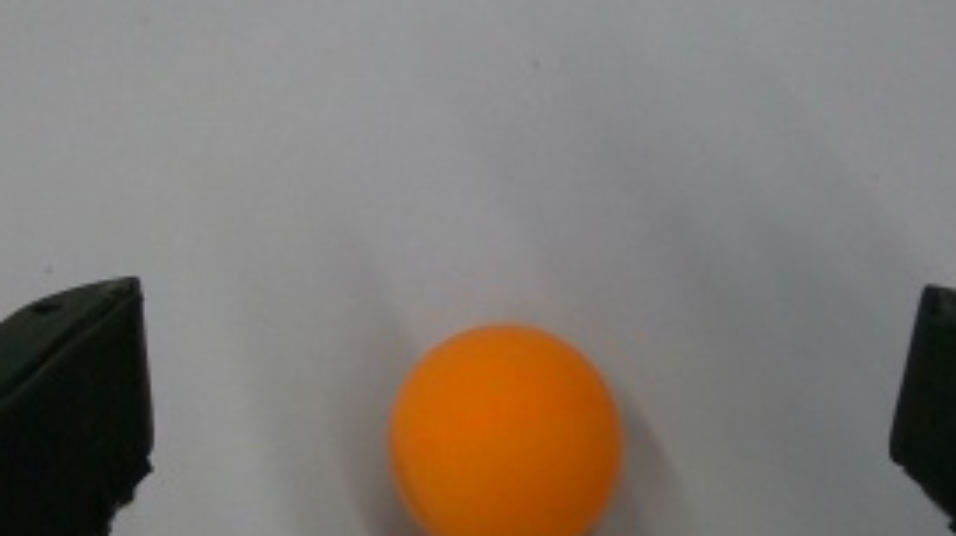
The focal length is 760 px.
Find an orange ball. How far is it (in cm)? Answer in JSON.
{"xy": [502, 432], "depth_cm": 11.7}
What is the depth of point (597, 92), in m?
0.186
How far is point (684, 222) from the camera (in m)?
0.170
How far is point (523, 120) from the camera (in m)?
0.184
